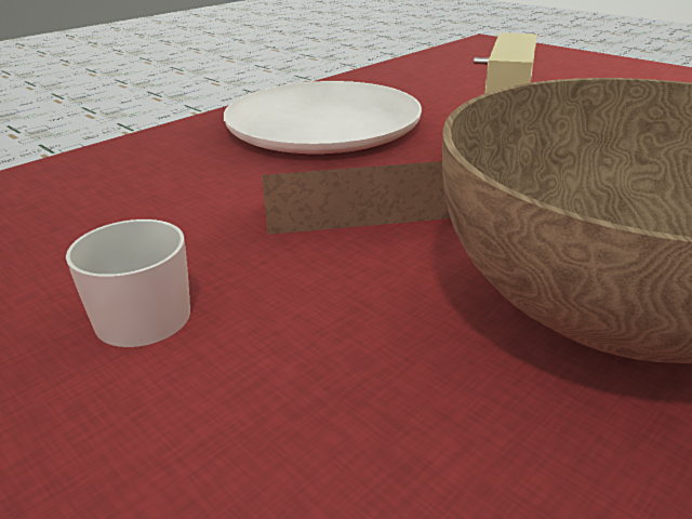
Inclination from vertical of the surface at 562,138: 15 degrees
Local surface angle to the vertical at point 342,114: 90 degrees
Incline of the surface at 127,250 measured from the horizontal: 86 degrees
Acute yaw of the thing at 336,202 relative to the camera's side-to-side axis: 8 degrees
